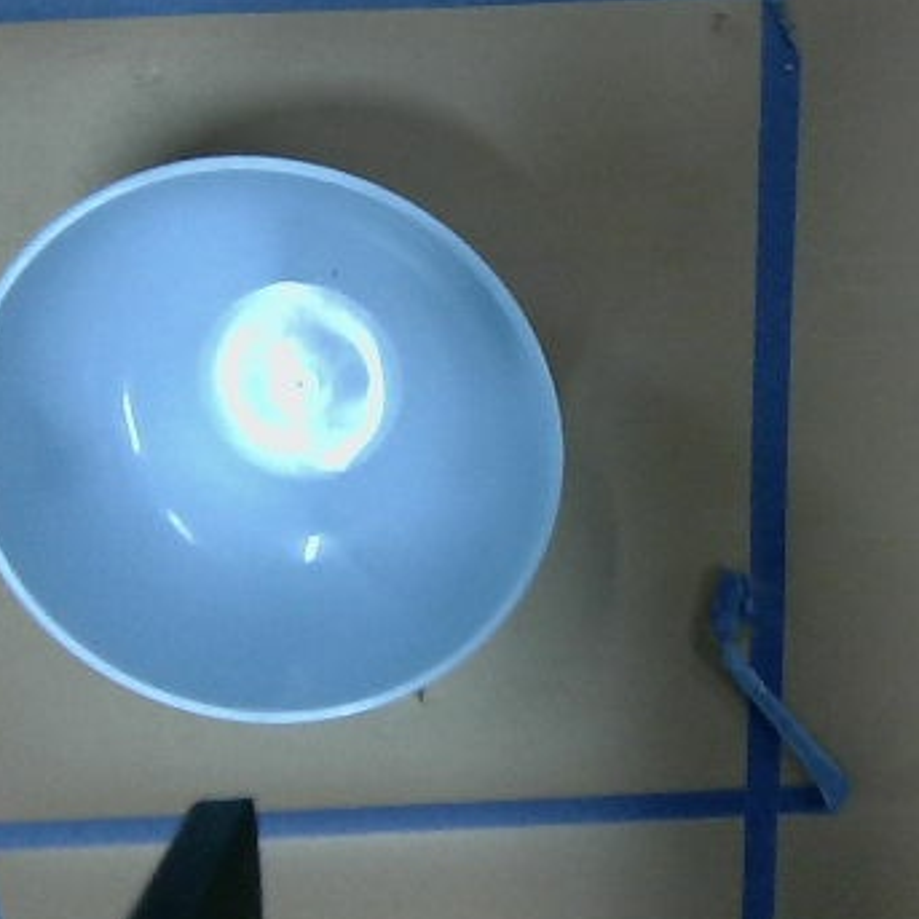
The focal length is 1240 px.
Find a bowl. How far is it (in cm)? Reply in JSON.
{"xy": [261, 424], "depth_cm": 33.0}
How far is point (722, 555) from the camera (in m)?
0.350
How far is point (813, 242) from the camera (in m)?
0.323
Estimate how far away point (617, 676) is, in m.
0.362
